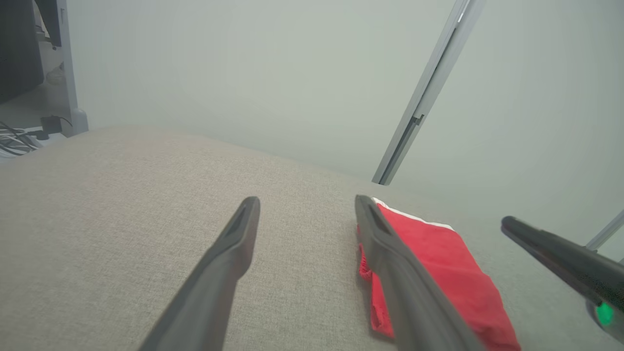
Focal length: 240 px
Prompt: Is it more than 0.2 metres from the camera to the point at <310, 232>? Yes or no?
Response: yes

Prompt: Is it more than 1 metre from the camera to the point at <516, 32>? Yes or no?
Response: no

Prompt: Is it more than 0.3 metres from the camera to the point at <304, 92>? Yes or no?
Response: yes

